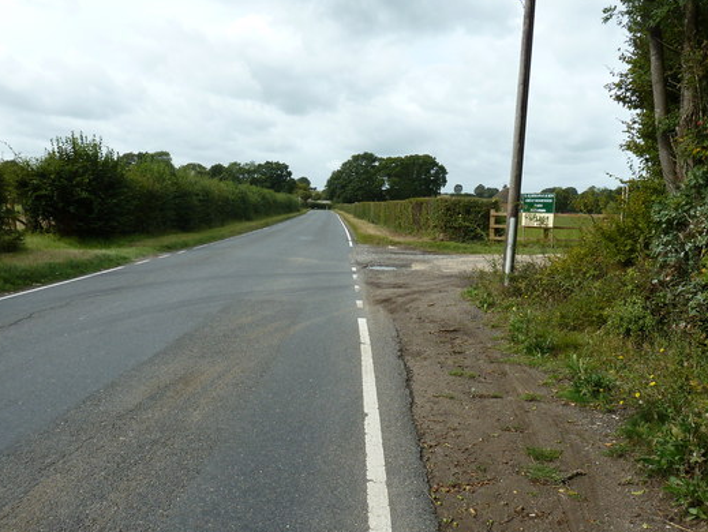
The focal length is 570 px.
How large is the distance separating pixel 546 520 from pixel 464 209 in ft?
79.5

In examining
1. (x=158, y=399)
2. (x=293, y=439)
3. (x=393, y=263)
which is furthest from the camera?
(x=393, y=263)

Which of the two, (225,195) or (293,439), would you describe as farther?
(225,195)

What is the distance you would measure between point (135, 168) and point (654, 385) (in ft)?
93.7

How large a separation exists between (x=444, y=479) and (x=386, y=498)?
52 centimetres

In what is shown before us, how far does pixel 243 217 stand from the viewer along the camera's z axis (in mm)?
52503

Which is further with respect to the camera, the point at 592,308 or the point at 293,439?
the point at 592,308

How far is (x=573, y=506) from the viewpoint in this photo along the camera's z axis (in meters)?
3.63

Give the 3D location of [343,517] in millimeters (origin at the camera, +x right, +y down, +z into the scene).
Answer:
(-67, 1554, 3468)

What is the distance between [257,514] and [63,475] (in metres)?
1.48

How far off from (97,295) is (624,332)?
9526mm

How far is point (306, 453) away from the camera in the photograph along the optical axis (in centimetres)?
435

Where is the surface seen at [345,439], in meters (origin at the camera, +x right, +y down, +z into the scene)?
(-0.07, 1.42, 4.63)

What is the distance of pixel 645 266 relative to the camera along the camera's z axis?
7814mm

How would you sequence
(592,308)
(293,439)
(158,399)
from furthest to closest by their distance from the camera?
(592,308) → (158,399) → (293,439)

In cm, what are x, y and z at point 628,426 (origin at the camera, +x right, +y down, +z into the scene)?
(232, 136, 476)

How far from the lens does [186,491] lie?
12.3ft

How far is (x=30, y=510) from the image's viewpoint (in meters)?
3.48

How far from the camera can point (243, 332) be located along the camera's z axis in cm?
842

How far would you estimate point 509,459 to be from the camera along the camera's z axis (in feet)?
14.2

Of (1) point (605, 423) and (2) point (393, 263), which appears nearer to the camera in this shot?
(1) point (605, 423)

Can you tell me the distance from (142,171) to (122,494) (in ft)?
92.8

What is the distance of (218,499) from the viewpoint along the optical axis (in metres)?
3.65
